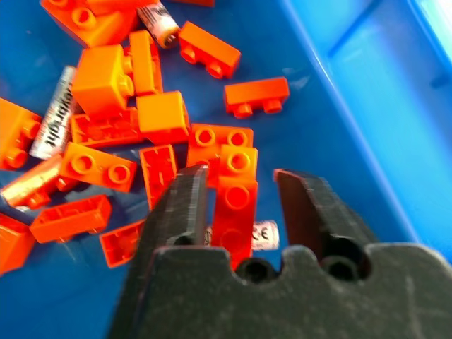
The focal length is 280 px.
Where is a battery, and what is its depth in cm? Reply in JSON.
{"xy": [154, 15], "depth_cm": 13.6}
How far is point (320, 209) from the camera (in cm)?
7.9
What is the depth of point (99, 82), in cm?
11.7
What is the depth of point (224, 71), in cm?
14.0
